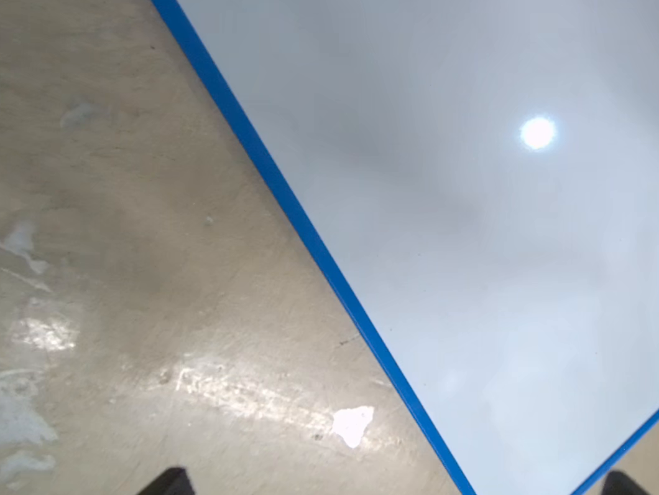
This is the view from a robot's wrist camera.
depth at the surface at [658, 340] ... 202 mm
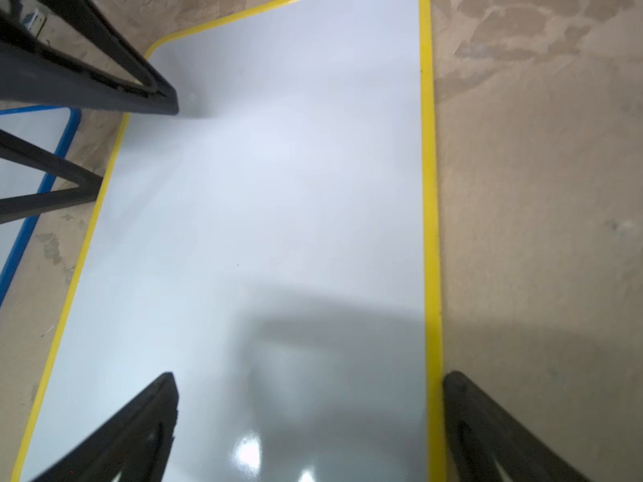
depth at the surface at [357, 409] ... 109 mm
